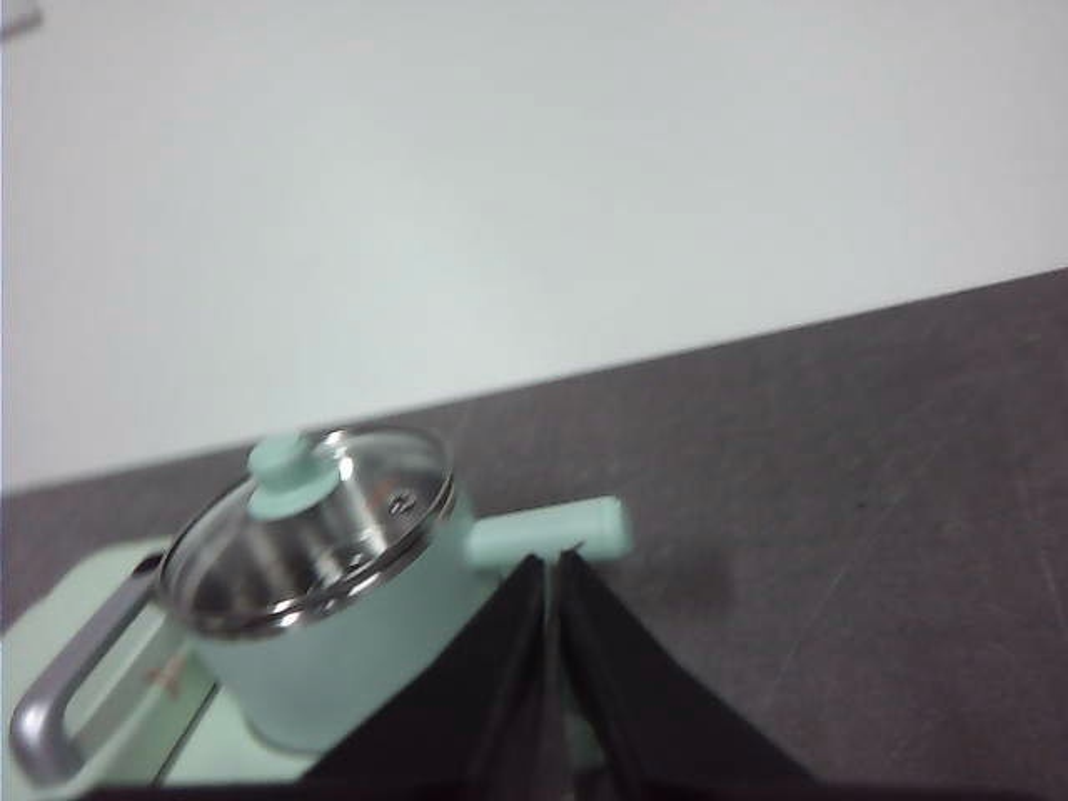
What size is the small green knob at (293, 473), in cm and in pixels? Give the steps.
Real size: about 4.1 cm
Edges: (293, 434), (293, 514)
Size in pixels = 514 - 434 = 80 px
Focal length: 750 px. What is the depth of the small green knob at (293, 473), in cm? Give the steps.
Distance = focal length * real size / size in pixels = 750 * 4.1 / 80 = 38.4 cm
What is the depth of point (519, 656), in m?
0.089
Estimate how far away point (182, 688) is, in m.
0.411
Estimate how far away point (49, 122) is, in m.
0.758
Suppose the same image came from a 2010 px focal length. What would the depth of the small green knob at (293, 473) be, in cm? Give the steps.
Distance = focal length * real size / size in pixels = 2010 * 4.1 / 80 = 103.0 cm
